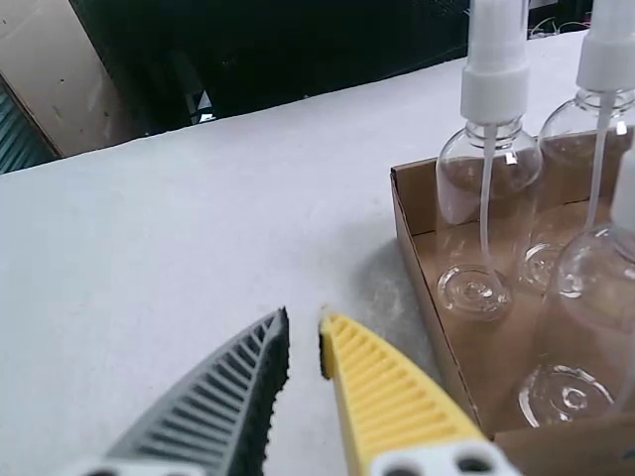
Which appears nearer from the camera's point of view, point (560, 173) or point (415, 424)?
point (415, 424)

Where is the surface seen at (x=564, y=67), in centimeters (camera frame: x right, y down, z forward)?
(28.1, -19.7, 51.7)

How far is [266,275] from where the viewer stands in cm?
35.5

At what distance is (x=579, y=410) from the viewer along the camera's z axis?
0.739 ft

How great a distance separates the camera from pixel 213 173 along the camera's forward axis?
0.48m

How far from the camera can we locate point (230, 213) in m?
0.42

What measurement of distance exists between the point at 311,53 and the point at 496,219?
21.69 inches

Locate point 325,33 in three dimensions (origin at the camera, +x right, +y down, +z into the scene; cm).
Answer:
(0.9, -30.7, 67.1)

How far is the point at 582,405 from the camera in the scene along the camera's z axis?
0.741 ft

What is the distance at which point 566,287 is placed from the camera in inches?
7.79

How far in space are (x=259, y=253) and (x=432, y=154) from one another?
194 millimetres

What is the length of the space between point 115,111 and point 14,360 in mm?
2060

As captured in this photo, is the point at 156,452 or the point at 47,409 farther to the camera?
the point at 47,409

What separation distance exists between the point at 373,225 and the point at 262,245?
95 millimetres

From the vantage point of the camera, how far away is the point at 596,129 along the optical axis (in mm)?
242

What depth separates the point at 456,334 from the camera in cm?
28.7

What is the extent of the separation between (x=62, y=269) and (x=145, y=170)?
0.487 ft

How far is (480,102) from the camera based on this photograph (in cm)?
21.5

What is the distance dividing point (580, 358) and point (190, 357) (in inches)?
9.30

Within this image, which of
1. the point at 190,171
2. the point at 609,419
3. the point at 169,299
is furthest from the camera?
the point at 190,171

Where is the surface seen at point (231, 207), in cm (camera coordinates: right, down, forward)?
(-8.4, -3.0, 42.6)

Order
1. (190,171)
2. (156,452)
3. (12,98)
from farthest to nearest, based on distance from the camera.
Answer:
(12,98)
(190,171)
(156,452)

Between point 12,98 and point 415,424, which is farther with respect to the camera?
point 12,98
